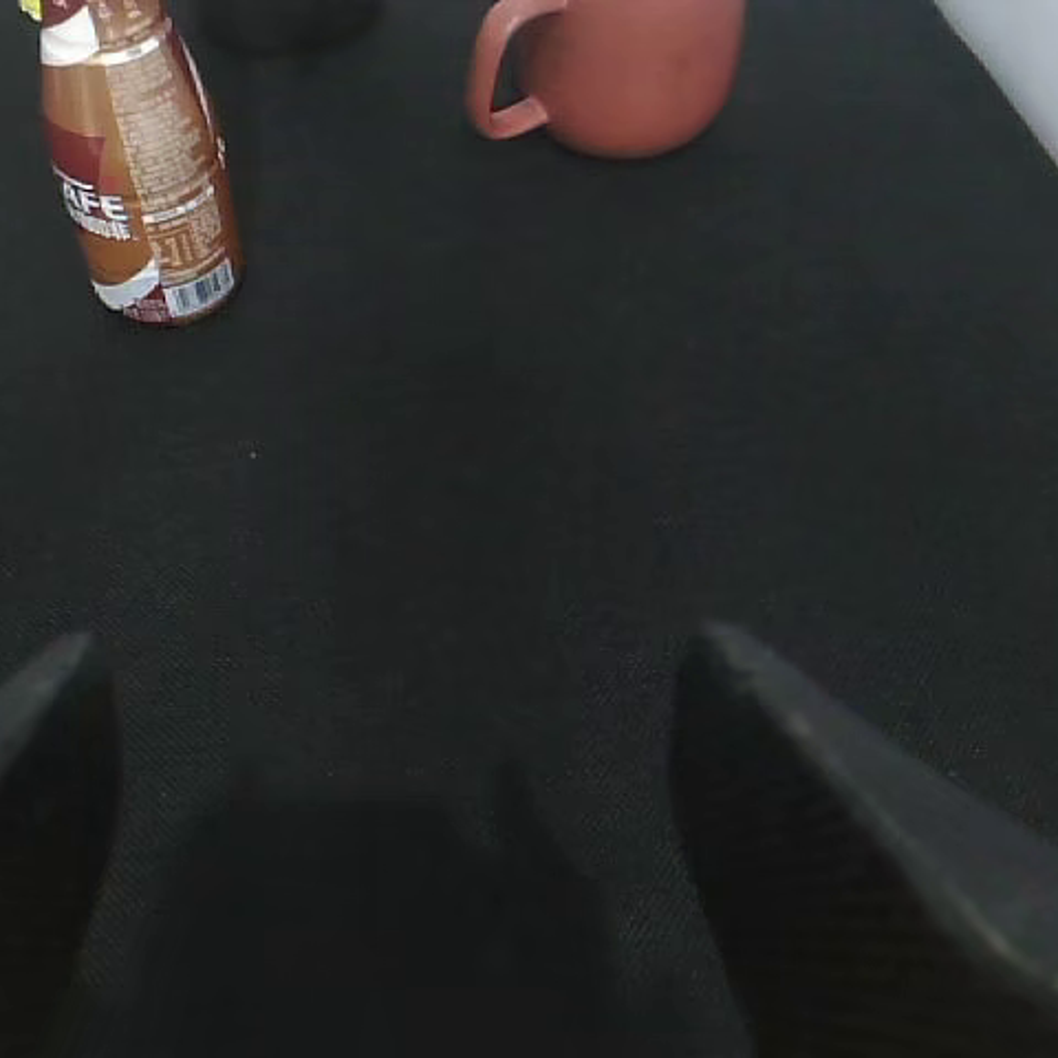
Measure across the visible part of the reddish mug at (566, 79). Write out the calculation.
Real size ~ 8.4 cm
Opposite edges: (468, 79), (732, 79)
Apparent size = 732 - 468 = 264 px
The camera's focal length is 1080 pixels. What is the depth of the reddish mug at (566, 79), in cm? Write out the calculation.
Depth = focal length * real size / apparent size = 1080 * 8.4 / 264 = 34.4 cm
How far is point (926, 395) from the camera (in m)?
0.292
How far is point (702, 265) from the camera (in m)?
0.327
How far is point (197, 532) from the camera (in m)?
0.276
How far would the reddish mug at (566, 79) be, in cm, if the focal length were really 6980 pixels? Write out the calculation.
Depth = focal length * real size / apparent size = 6980 * 8.4 / 264 = 222.1 cm
